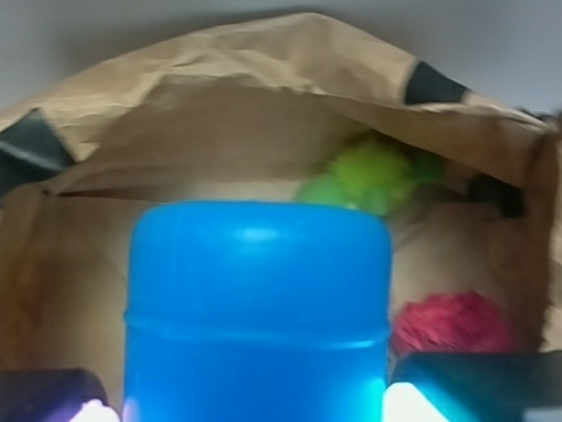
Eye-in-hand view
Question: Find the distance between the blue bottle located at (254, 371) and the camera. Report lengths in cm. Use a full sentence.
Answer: The depth of the blue bottle located at (254, 371) is 5.9 cm.

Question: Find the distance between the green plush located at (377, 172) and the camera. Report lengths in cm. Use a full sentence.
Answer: The depth of the green plush located at (377, 172) is 21.7 cm.

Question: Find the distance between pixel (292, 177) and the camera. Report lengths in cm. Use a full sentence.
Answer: The depth of pixel (292, 177) is 25.1 cm.

